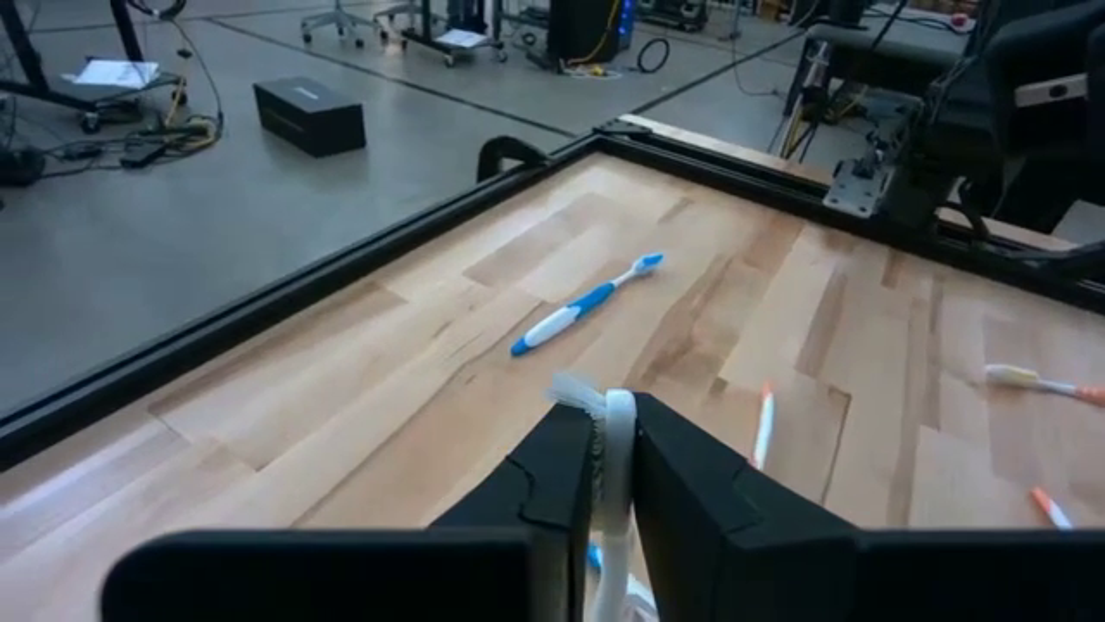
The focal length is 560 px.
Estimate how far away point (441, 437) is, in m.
0.324
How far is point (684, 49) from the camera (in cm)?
506.2
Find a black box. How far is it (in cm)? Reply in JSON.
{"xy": [308, 114], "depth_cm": 244.5}
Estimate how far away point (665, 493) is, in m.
0.078
